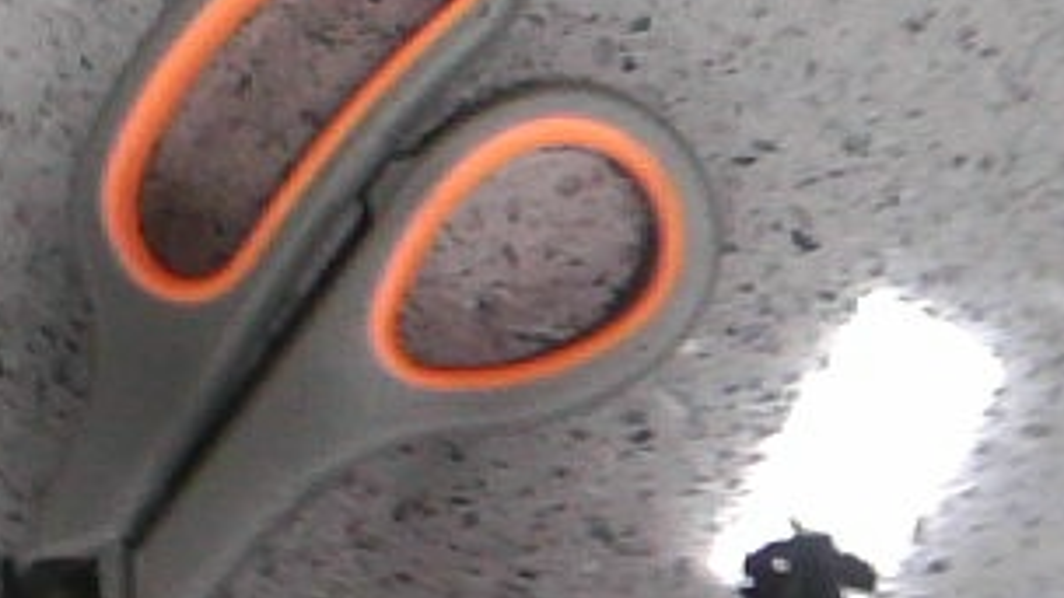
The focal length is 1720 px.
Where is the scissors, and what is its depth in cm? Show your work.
Pixel: (257, 372)
Opposite edges: (168, 10), (413, 434)
Size in the image = sqrt((413 - 168)^2 + (434 - 10)^2) = 490 px
Physical size ≈ 6.4 cm
Distance from the camera = focal length * physical size / size in the image = 1720 * 6.4 / 490 = 22.5 cm
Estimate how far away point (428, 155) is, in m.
0.22
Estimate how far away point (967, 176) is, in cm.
23.1
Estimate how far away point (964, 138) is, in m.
0.23
